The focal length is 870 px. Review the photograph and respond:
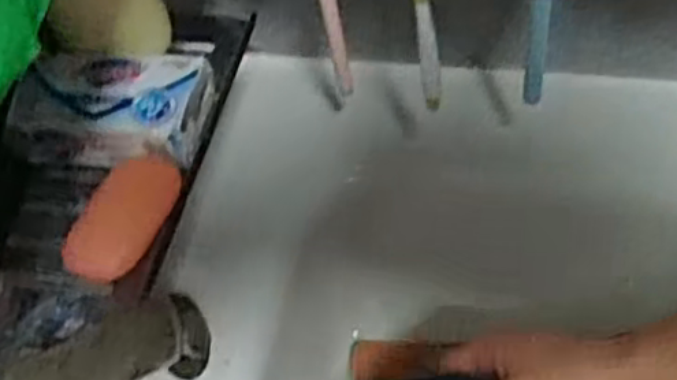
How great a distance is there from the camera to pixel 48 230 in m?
0.481

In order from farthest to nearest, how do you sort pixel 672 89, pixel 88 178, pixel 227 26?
pixel 672 89 → pixel 227 26 → pixel 88 178

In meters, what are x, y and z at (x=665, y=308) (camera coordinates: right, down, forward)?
(0.258, 0.093, 0.666)

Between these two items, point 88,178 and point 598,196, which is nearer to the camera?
point 88,178

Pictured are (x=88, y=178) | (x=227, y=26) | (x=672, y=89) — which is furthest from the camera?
(x=672, y=89)

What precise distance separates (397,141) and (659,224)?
0.217 meters

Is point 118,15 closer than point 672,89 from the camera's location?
Yes

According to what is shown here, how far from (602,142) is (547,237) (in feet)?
0.281

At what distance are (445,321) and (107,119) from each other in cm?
33.3

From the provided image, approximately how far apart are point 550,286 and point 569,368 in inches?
9.96

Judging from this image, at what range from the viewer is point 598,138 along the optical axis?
67.8 centimetres

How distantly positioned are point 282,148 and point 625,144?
26.8cm

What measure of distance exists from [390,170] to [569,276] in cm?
16.7

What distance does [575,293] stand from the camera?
0.681 m

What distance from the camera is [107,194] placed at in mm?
473

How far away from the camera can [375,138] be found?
685 mm

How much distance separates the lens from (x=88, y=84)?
0.489 metres

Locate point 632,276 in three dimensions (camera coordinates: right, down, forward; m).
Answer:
(0.233, 0.068, 0.672)

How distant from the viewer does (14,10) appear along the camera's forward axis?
25.1 centimetres

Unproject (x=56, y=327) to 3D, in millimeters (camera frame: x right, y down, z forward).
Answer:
(-137, 68, 437)

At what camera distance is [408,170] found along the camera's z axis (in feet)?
2.237

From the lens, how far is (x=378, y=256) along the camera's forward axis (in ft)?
2.260
